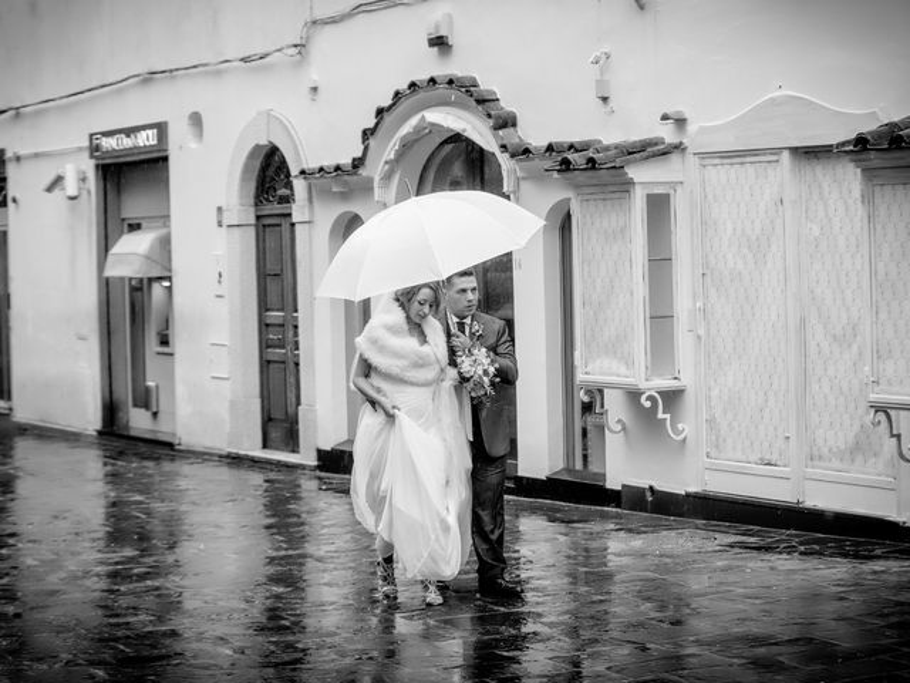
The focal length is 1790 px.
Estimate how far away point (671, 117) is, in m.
12.75
